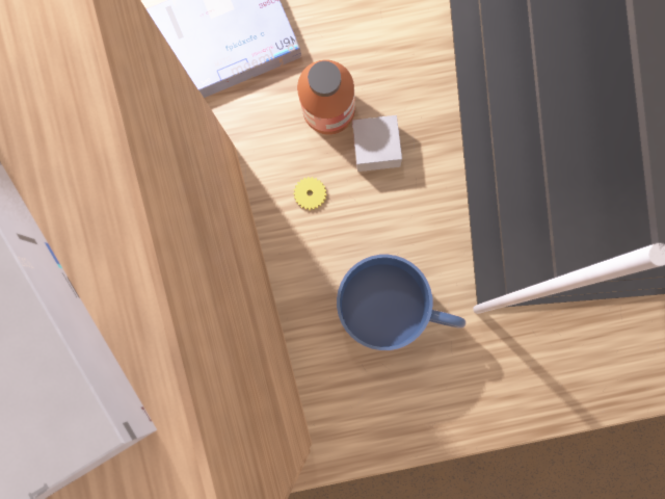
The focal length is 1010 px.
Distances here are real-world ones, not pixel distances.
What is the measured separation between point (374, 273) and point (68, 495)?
2.038 feet

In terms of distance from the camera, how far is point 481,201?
101.3cm

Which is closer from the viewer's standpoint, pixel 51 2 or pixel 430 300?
pixel 51 2

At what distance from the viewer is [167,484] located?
41.6 centimetres

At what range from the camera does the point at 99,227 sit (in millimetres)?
427

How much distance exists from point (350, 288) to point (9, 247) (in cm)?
66.0

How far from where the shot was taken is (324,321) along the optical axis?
3.333 feet

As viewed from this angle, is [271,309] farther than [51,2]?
Yes

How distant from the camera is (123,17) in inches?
20.07

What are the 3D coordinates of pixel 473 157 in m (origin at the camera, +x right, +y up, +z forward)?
(0.143, 0.093, 1.018)

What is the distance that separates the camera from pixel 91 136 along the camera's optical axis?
0.431 metres

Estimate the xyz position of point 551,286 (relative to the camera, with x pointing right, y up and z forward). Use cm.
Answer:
(12.9, -2.2, 59.2)

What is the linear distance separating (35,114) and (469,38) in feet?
2.206

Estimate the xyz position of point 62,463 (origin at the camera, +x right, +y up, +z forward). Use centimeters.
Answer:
(-9.5, -7.6, 36.1)

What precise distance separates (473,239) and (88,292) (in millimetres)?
634

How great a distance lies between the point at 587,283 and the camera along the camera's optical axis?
1.663ft

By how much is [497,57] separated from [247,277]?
26.9 centimetres

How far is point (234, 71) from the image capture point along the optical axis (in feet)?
3.308

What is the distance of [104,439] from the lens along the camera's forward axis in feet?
1.186

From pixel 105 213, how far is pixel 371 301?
0.604m
